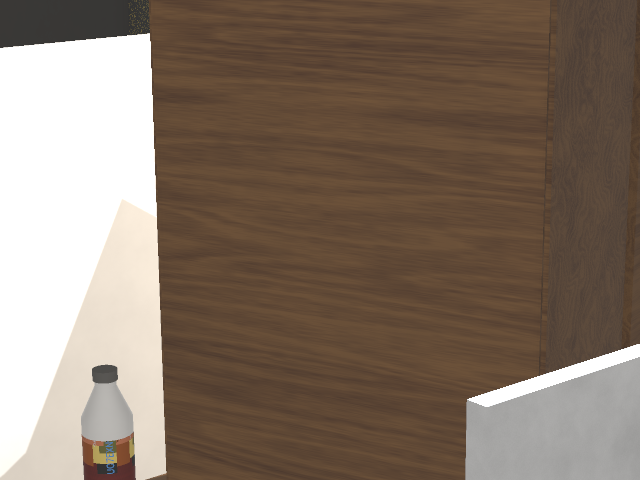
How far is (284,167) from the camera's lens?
4.700ft

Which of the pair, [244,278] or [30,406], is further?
[30,406]

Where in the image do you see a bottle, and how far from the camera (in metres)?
[107, 430], 1.751 metres

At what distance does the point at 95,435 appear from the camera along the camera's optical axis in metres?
1.75

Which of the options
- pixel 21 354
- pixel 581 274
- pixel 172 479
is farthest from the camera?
pixel 21 354

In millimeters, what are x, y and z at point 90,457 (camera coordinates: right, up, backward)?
(-272, -258, -1765)

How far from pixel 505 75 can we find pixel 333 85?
0.17m

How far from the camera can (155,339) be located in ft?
7.03

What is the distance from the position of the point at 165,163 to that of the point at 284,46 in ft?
0.62

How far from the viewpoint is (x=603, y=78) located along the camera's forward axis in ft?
4.60

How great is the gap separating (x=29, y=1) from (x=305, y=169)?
363.3 centimetres

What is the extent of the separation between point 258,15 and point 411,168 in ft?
0.68

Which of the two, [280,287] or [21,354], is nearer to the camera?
[280,287]

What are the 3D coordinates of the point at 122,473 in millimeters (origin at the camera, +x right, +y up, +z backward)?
(-235, -278, -1771)

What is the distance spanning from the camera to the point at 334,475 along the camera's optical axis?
1.49m

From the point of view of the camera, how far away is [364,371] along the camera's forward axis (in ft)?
4.73

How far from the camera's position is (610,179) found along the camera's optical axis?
4.783 feet

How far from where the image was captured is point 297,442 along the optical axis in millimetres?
1500
